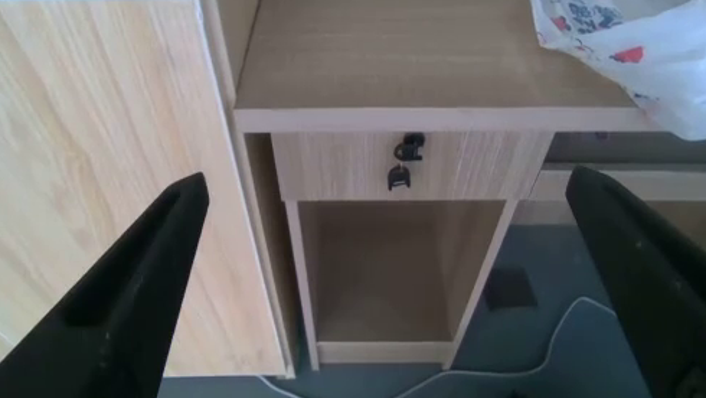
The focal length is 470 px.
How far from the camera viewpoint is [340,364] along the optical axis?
1010mm

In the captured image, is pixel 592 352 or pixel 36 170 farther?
pixel 592 352

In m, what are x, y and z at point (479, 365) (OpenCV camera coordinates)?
(0.272, 0.360, 1.022)

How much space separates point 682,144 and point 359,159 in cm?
37.9

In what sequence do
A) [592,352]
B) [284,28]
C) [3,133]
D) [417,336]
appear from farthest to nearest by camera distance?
[592,352] > [417,336] > [284,28] > [3,133]

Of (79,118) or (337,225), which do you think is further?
(337,225)

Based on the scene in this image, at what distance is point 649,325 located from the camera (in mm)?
99

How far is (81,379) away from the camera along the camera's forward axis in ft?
0.24

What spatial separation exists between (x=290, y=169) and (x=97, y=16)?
23.4 centimetres

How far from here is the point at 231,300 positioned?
702mm

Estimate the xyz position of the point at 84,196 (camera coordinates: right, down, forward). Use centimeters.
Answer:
(-30.3, -0.2, 52.7)

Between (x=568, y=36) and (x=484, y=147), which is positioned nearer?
(x=568, y=36)

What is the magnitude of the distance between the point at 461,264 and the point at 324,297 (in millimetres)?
293

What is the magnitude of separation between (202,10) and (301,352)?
804mm

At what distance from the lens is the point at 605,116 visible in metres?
0.47

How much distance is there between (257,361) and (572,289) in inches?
29.76

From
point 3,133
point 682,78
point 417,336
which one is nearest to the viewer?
point 682,78

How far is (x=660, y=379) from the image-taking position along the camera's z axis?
9.6 cm

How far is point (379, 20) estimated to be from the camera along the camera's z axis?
562mm

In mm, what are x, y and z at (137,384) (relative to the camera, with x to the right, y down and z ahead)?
(-42, 36, 90)

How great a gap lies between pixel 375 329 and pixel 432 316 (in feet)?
0.39

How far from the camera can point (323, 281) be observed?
991mm

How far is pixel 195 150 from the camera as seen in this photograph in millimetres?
483
